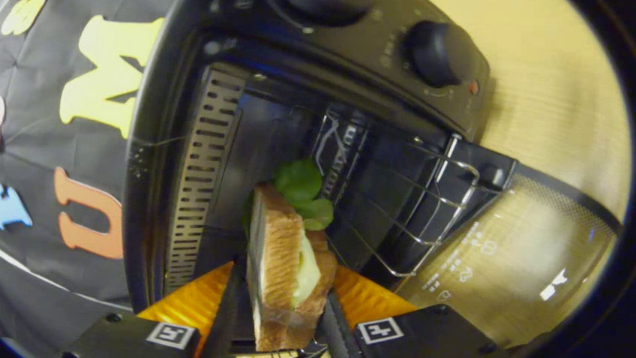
Camera-to-surface at (122, 85) range?
It's about 41.2 centimeters away.
Camera-to-surface at (88, 229) range?
It's about 47.8 centimeters away.
Camera-to-surface at (105, 167) range?
It's about 45.6 centimeters away.
Camera-to-surface at (140, 156) range?
It's about 7.9 centimeters away.
Camera-to-surface at (97, 156) range?
It's about 44.2 centimeters away.
Camera-to-surface at (128, 16) range?
It's about 34.5 centimeters away.
How far away from the viewer does the surface at (91, 161) sit?
About 44.0 centimeters from the camera.
The surface at (122, 85) to the surface at (88, 229), how far?
Best guess: 49.6 centimeters.
